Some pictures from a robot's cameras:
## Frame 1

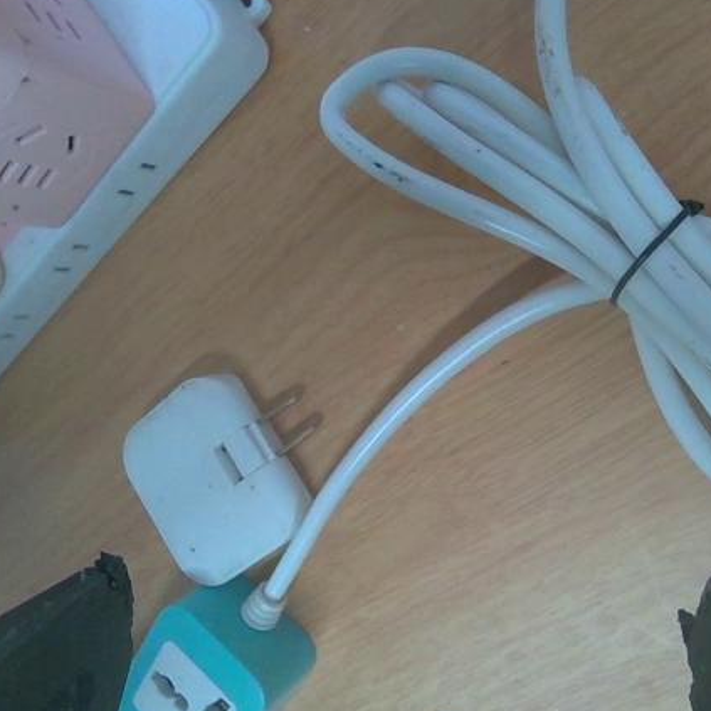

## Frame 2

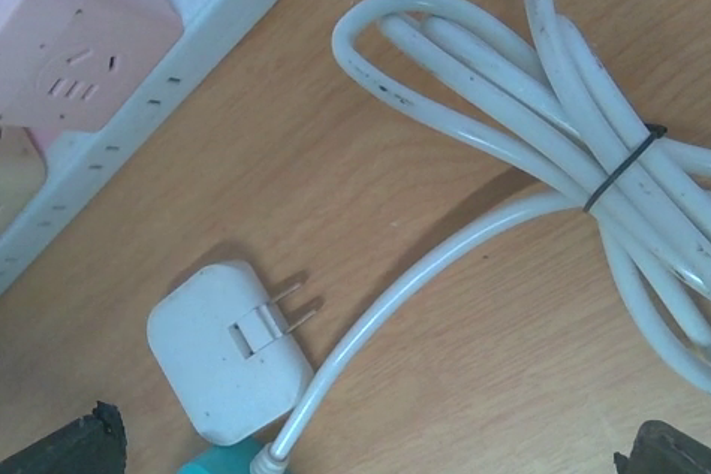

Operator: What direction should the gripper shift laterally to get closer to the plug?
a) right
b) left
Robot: b)
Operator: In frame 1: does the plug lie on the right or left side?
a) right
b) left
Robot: b)
